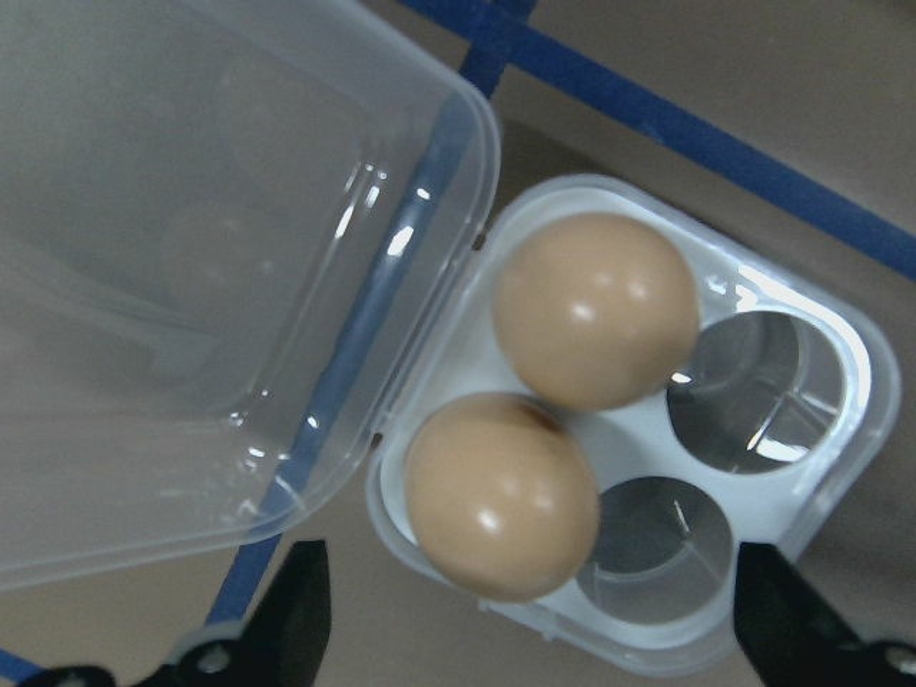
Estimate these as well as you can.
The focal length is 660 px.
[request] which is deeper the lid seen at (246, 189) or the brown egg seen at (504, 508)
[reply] lid
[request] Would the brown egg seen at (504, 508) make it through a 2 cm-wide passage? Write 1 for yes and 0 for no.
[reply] 0
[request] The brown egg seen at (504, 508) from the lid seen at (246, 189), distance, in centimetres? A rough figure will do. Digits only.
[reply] 11
